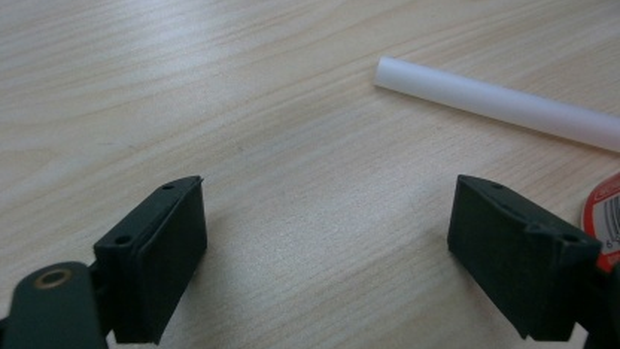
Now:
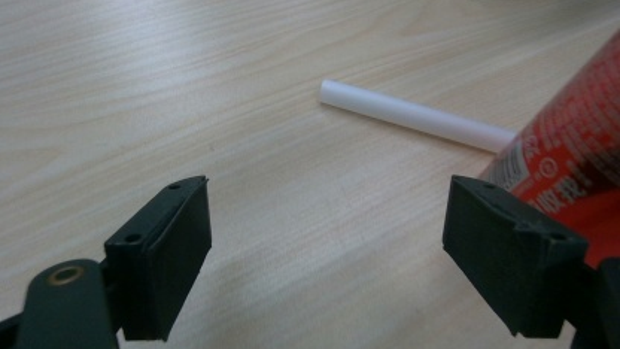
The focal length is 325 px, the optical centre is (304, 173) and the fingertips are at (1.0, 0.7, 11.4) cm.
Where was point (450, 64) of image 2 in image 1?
[537, 36]
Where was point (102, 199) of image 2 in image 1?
[106, 214]
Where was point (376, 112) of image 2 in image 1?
[448, 98]
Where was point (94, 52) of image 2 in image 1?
[96, 28]
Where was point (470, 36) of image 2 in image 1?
out of view
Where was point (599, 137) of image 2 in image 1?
out of view
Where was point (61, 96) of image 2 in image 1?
[58, 83]
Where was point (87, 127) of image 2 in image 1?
[88, 122]
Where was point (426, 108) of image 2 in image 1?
[514, 92]
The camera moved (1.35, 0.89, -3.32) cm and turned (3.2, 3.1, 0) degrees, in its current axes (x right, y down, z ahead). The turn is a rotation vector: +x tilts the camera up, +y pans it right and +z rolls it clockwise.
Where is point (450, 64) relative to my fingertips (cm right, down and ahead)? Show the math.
Same point in image 1: (537, 36)
Lens distortion: small
Without the rotation = (537, 36) rotated by (-3.2, -3.1, 0) degrees = (507, 61)
Disparity in x = 507 - 450 = 57 px
Pixels from centre = 507 - 304 = 203 px
Depth = (focal length * move right - pixels from centre * move ahead) / disparity = (325 * 1.35 - 203 * (-3.32)) / 57 = (438.75 - (-673.96)) / 57 = 1112.71 / 57 = 19.5 cm
Right of the camera: about 8.9 cm
Down from the camera: about -6.6 cm
Offset = (right, down, depth) - fingertips = (8.9, -6.6, 19.5) - (1.0, 0.7, 11.4) = (7.9, -7.3, 8.1) cm
If I closed now, would that point be between the fingertips? no
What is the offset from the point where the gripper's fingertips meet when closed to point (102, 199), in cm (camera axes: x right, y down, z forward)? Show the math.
Same point in image 1: (106, 214)
Lens distortion: small
Without the rotation = (106, 214) rotated by (-3.2, -3.1, 0) degrees = (79, 234)
Disparity in y = 234 - 199 = 35 px
Pixels from centre = 234 - 173 = 61 px
Depth = (focal length * move down - pixels from centre * move ahead) / disparity = (325 * 0.89 - 61 * (-3.32)) / 35 = (289.25 - (-202.52)) / 35 = 491.77 / 35 = 14.1 cm
Right of the camera = (x - centre x) * depth / focal length = (102 - 304) * 14.1 / 325 = -8.8 cm
Down from the camera = (y - centre y) * depth / focal length = (199 - 173) * 14.1 / 325 = 1.1 cm
Offset = (right, down, depth) - fingertips = (-8.8, 1.1, 14.1) - (1.0, 0.7, 11.4) = (-9.8, 0.4, 2.7) cm
If I closed now, would that point be between the fingertips? no
